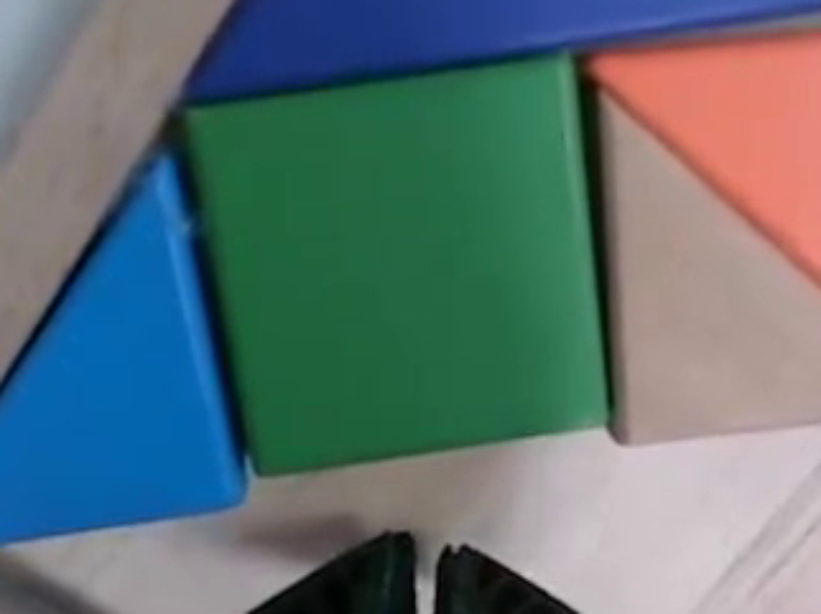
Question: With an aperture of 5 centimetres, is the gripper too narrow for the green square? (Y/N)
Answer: N.

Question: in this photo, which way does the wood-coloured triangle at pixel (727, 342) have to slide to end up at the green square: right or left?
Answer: Left.

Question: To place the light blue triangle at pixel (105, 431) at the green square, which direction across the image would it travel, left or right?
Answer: Right.

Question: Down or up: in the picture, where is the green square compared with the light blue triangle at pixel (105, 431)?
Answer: Up.

